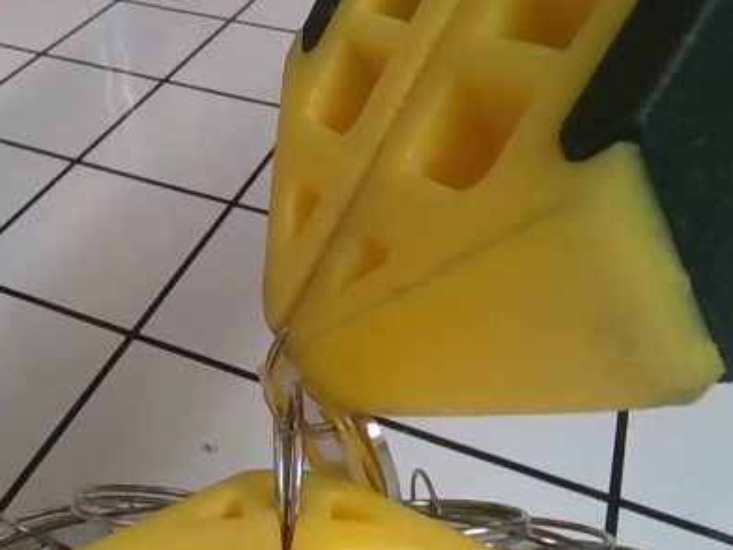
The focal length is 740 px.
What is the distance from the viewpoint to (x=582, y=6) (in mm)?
65

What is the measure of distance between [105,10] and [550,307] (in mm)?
567

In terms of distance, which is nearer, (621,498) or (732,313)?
(732,313)

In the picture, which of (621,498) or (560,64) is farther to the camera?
(621,498)

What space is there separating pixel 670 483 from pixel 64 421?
22.8cm

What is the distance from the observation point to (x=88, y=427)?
0.280 meters

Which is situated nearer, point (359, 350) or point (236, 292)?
point (359, 350)

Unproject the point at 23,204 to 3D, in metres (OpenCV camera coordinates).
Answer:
(-0.182, -0.037, 0.373)

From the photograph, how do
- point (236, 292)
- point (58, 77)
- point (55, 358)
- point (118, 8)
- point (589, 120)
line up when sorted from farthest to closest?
1. point (118, 8)
2. point (58, 77)
3. point (236, 292)
4. point (55, 358)
5. point (589, 120)

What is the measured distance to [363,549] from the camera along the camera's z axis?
7.4 cm

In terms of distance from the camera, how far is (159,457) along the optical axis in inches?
10.77

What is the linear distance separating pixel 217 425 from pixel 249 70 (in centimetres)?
28.6

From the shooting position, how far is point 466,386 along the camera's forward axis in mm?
76

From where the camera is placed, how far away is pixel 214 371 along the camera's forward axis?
305 millimetres

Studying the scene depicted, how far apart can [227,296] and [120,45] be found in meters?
0.268

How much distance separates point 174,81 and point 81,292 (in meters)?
0.198

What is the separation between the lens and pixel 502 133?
70 millimetres

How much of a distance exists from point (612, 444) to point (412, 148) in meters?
0.253

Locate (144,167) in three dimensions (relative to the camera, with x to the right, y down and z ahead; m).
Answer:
(-0.125, -0.061, 0.404)

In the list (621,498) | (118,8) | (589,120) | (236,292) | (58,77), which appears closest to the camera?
(589,120)

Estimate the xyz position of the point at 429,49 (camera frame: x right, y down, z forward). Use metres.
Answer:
(0.006, -0.022, 0.073)

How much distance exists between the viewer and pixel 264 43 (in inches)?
20.46

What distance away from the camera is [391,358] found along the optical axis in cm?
7.4
